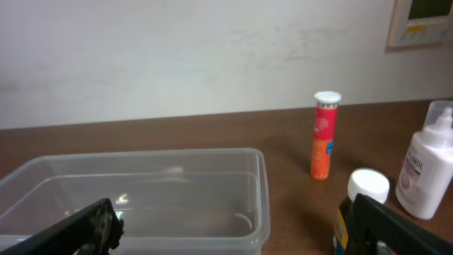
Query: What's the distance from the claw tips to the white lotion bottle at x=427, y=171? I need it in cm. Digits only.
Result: 28.0
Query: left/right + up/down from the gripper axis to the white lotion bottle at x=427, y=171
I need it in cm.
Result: 22.7 to the right, 8.1 down
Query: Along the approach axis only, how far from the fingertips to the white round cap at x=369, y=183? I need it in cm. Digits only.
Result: 8.6
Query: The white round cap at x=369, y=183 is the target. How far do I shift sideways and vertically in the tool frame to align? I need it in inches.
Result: 4.8 to the right, 2.1 down
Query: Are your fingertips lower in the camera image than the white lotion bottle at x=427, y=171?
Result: yes
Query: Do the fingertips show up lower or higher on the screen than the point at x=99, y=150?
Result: lower
